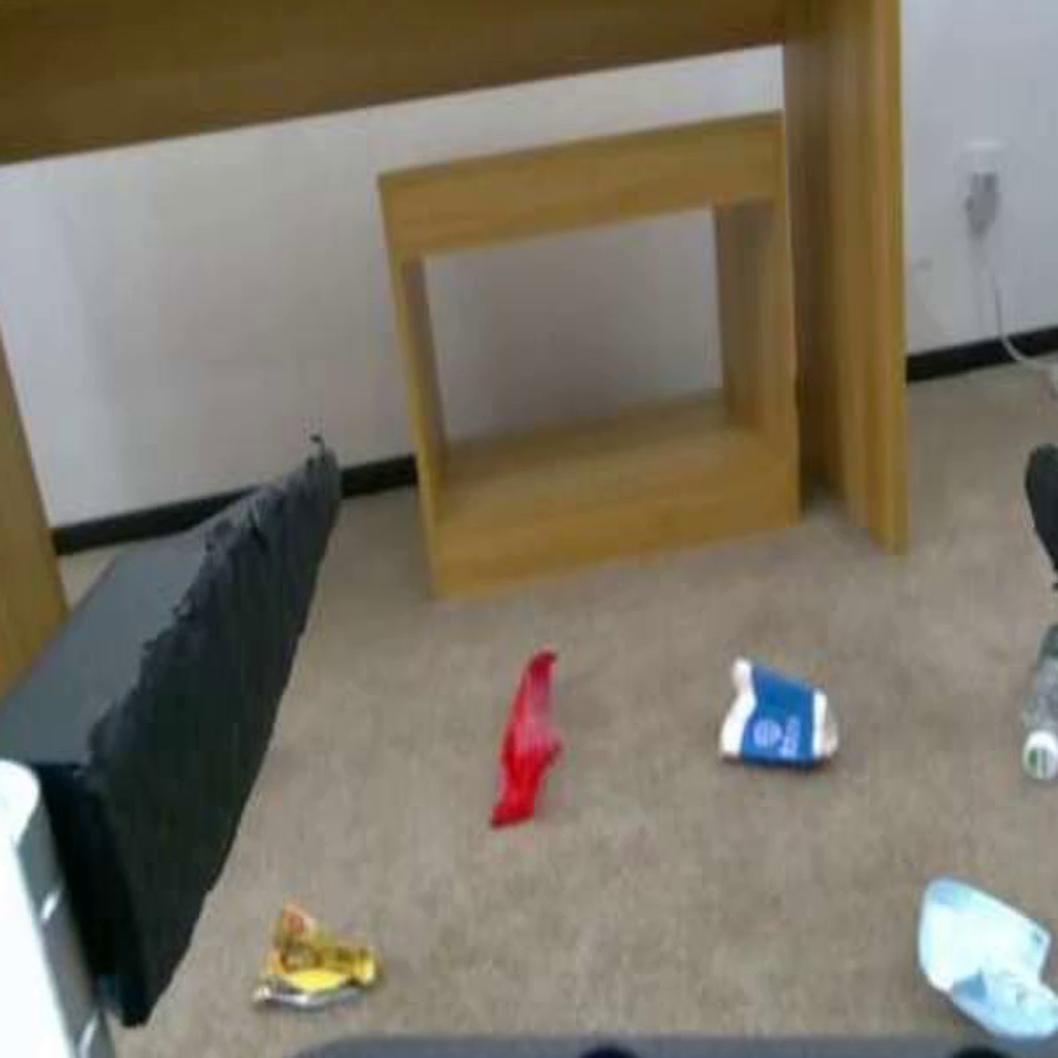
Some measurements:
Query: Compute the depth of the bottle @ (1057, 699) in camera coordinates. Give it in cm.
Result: Roughly 82.6 centimetres from the viewpoint.
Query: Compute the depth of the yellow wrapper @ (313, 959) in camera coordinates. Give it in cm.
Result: Roughly 70.1 centimetres from the viewpoint.
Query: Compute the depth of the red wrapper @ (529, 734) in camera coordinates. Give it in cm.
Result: Roughly 91.7 centimetres from the viewpoint.
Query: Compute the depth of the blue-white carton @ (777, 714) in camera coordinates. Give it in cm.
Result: Roughly 85.8 centimetres from the viewpoint.
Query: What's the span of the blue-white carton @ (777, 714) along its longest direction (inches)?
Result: I'd guess 4.5 inches.
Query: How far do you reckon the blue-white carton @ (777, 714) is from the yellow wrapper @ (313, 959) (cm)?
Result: That's roughly 46.6 centimetres.
